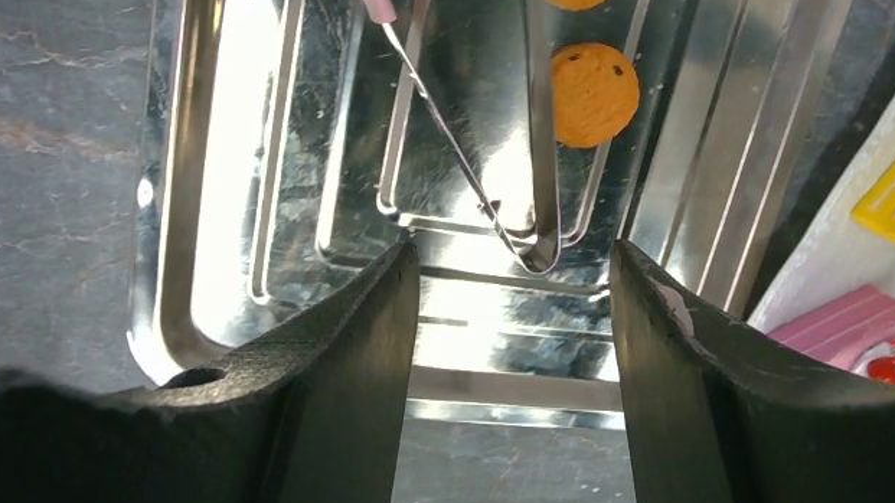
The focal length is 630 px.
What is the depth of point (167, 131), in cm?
21.9
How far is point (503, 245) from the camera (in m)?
0.27
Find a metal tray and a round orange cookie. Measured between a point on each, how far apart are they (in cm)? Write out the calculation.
Metal tray: pixel (300, 170), depth ≈ 24.1 cm
Round orange cookie: pixel (593, 69), depth ≈ 25.0 cm
Gap in the image plane ≈ 12.1 cm
Depth gap = 25.0 - 24.1 = 0.9 cm
Distance = √(gap in the image plane² + depth gap²) = √(12.1² + 0.9²) = 12.1 cm
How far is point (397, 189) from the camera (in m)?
0.25
